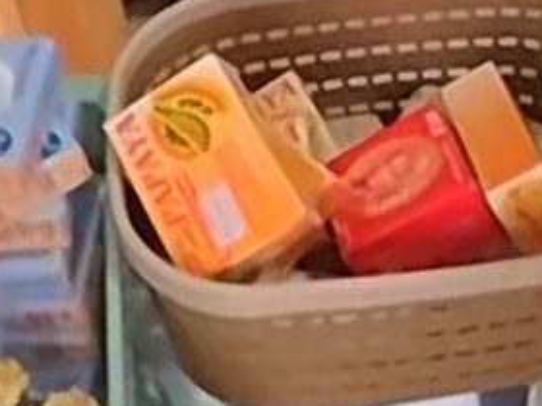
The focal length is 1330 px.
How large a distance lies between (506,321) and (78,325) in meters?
0.167

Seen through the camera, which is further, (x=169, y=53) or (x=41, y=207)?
(x=169, y=53)

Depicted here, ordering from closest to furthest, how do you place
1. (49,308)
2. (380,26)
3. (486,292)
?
(486,292) < (49,308) < (380,26)

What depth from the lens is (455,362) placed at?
0.518 metres

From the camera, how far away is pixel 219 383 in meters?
0.528

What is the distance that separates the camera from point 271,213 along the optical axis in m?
0.476

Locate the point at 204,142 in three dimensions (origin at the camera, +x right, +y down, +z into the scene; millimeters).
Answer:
(-24, -22, 487)

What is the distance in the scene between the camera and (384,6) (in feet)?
1.889

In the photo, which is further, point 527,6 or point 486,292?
point 527,6

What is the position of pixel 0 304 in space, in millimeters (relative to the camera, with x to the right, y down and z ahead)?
(-104, 39, 521)

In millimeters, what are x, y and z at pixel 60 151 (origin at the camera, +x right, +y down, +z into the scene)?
(-77, -19, 494)

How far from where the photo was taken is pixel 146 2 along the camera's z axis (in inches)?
78.25

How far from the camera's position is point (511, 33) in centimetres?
58.1

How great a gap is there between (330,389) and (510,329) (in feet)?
0.251

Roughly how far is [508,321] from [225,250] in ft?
0.365

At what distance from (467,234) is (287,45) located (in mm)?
135

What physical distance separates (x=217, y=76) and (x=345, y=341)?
11.0 cm

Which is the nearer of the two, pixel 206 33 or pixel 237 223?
pixel 237 223

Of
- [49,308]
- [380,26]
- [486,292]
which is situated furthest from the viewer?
[380,26]

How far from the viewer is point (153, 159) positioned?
49.3 centimetres

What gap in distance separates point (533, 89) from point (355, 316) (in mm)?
172

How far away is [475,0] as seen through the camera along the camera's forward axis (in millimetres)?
576

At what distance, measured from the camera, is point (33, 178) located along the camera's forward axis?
486mm
